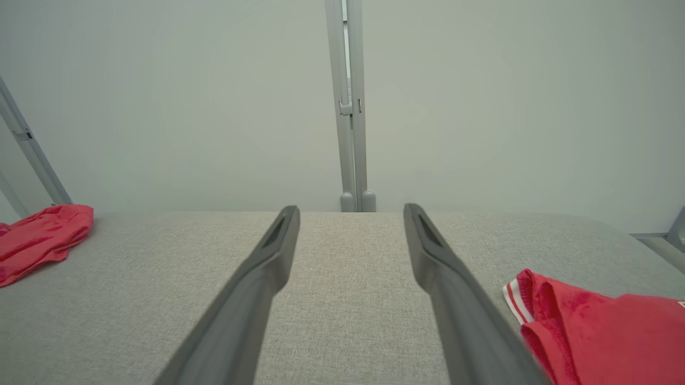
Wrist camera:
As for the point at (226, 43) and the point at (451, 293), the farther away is the point at (226, 43).
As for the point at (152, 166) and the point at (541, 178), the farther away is the point at (152, 166).
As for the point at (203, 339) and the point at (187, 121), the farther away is the point at (187, 121).
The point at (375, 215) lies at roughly four hundred thirty-three millimetres from the camera.
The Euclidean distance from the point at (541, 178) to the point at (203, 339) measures seven hundred thirty-two millimetres.
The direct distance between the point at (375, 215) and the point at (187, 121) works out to five hundred thirty-three millimetres.
